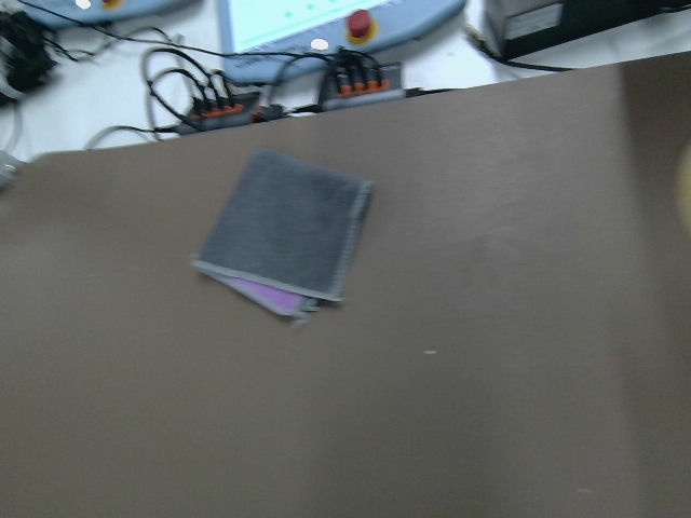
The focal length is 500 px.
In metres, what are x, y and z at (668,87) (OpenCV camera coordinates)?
(0.249, -0.131, 0.385)

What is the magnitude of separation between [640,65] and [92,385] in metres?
0.536

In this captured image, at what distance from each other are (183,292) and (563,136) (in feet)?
1.140

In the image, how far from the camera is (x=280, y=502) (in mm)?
372

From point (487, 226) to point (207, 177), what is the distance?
0.264 meters

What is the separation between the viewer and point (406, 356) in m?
0.378

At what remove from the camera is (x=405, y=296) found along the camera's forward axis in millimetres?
392

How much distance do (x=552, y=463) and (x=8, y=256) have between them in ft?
1.776

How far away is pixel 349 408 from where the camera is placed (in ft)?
1.243

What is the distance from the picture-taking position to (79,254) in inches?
19.42

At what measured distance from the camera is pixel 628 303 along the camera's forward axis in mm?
348

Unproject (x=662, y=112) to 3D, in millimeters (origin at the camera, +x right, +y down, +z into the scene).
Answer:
(241, -111, 380)

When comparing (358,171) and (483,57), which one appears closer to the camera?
(358,171)

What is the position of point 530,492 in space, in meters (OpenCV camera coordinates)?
(0.122, 0.156, 0.331)

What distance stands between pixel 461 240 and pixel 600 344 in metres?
0.123

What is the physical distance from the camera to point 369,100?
1.601 feet

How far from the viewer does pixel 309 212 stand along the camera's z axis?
16.86 inches

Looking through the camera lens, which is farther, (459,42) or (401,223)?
(459,42)

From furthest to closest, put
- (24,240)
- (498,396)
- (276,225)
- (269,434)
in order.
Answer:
1. (24,240)
2. (276,225)
3. (269,434)
4. (498,396)

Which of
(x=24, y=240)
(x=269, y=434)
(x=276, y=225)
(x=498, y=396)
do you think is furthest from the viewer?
(x=24, y=240)

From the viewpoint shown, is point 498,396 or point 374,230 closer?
point 498,396

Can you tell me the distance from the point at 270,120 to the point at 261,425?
0.990ft

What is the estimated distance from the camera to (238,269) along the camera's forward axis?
42.8 cm
